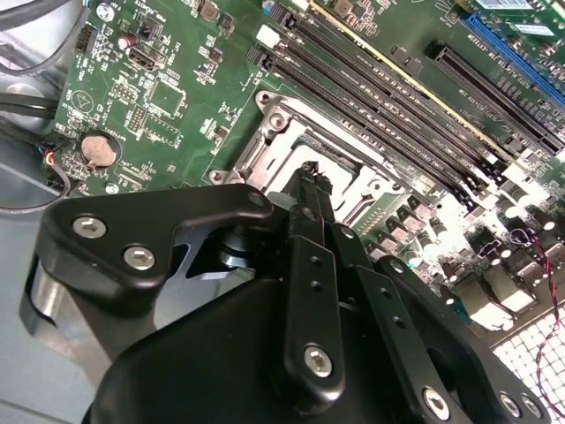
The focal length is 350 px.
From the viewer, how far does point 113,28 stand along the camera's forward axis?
17.5 centimetres

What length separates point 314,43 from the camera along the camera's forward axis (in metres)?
0.169

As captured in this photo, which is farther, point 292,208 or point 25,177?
point 25,177

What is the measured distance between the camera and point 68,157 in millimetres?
214

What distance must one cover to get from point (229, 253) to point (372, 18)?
13.4 cm

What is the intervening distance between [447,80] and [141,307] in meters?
0.180

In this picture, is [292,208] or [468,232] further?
[468,232]

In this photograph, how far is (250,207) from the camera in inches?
4.27

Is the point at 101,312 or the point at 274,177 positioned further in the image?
the point at 274,177

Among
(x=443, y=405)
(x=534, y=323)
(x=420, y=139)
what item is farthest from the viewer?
(x=534, y=323)

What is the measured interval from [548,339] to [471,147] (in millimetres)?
120

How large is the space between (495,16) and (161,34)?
0.151 metres

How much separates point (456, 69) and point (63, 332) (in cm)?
18.6

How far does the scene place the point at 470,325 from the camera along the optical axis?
250mm

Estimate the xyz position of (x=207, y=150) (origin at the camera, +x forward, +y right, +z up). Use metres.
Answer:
(0.206, -0.044, 0.035)

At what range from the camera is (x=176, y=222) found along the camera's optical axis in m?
0.086

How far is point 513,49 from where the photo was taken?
6.24 inches

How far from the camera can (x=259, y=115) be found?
194 millimetres

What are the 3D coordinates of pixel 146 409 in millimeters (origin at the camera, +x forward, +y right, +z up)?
(51, -20, -29)

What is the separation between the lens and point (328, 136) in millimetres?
195

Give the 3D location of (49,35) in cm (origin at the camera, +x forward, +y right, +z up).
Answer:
(19.0, -12.8, 9.6)

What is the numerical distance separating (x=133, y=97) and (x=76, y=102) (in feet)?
0.112

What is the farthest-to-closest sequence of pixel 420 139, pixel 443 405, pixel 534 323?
1. pixel 534 323
2. pixel 420 139
3. pixel 443 405
